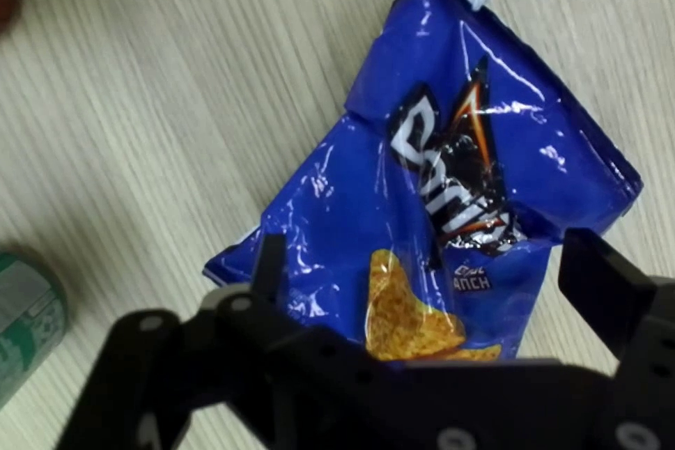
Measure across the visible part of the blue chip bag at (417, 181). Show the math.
Physical size ≈ 8.6 cm
Opposite edges: (336, 124), (545, 270)
Size in the image = √((545 − 336)² + (270 − 124)²) = 255 px
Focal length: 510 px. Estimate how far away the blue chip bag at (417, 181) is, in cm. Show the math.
Depth = focal length × physical size ÷ size in the image = 510 × 8.6 ÷ 255 = 17.2 cm
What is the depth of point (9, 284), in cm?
19.9
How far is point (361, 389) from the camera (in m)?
0.08
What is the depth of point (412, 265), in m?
0.17
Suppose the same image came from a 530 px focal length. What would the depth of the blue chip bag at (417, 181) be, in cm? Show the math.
Depth = focal length × physical size ÷ size in the image = 530 × 8.6 ÷ 255 = 17.9 cm
